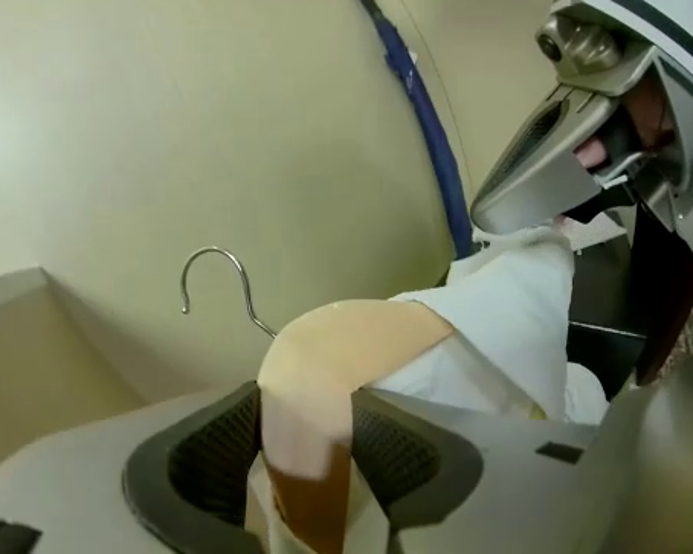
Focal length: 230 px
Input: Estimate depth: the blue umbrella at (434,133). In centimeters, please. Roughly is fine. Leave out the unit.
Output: 54
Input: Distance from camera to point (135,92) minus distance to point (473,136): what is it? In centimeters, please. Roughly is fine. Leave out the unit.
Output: -38
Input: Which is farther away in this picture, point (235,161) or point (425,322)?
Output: point (235,161)
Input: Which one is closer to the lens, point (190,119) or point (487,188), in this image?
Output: point (487,188)
